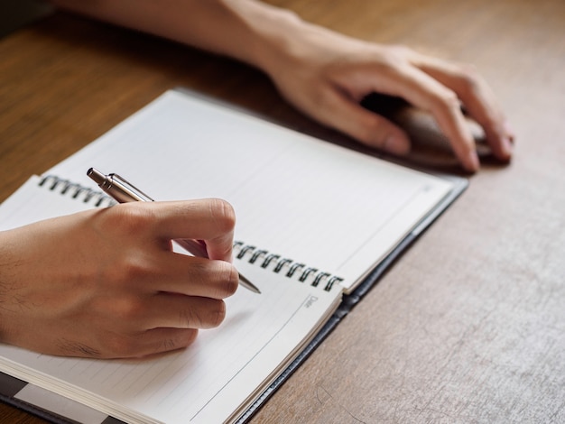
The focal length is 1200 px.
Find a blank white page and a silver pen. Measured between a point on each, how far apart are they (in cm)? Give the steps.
Blank white page: pixel (266, 180), depth ≈ 77.0 cm
Silver pen: pixel (137, 195), depth ≈ 64.6 cm
Offset in the image plane ≈ 6.9 cm
Depth offset = 77.0 − 64.6 = 12.4 cm
Total distance = √(offset in the image plane² + depth offset²) = √(6.9² + 12.4²) = 14.2 cm
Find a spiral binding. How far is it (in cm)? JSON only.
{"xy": [285, 264], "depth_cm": 69.4}
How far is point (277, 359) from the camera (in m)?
0.637
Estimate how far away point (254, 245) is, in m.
0.710
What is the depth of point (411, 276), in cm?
70.8
